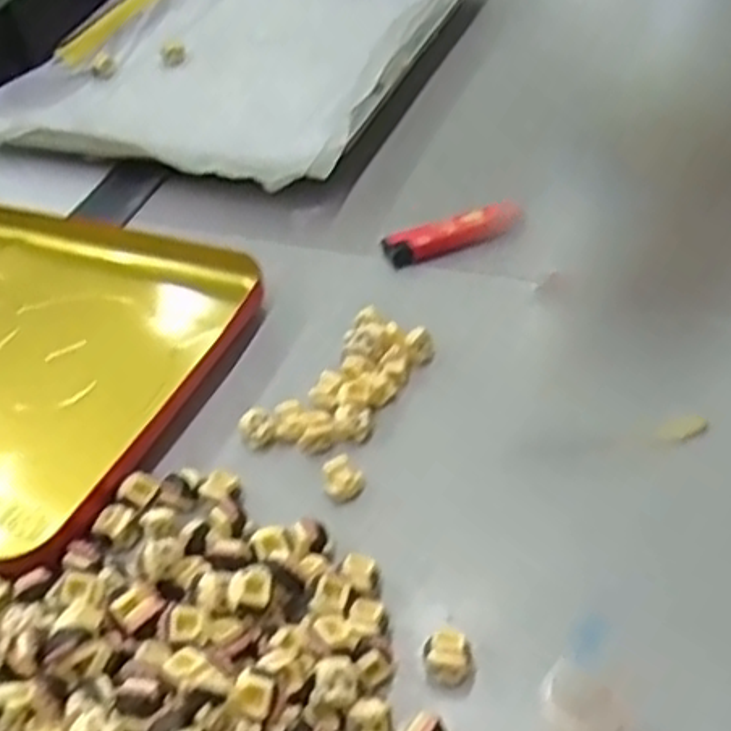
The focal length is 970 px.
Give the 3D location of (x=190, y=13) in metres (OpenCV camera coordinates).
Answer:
(-0.142, -0.285, 0.784)

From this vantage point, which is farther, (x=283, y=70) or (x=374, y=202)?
(x=283, y=70)

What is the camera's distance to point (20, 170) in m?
0.61

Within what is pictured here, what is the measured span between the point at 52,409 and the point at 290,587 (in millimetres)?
167

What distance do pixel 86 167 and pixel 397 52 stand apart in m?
0.21

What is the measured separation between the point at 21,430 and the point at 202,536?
123 mm

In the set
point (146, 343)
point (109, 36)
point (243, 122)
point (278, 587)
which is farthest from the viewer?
point (109, 36)

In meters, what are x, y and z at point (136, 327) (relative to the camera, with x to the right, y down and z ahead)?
(-0.112, -0.019, 0.479)

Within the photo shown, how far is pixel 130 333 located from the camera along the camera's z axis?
0.48 m

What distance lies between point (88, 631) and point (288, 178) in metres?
0.29

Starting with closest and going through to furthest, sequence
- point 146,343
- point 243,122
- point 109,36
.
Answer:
point 146,343 → point 243,122 → point 109,36

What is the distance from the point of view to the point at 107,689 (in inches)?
12.59

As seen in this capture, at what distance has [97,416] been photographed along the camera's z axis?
1.472 feet

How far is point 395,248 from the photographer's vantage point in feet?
1.68

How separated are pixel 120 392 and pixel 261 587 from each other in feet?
0.51

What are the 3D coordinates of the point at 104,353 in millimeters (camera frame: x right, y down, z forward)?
(-126, -6, 473)

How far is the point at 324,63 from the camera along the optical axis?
2.135 feet

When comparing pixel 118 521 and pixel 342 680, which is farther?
pixel 118 521

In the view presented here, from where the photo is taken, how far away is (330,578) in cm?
35.2

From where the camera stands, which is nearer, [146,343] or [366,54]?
[146,343]

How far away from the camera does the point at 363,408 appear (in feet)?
1.39

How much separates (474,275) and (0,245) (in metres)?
0.26

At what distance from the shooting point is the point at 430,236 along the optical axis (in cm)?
51.3
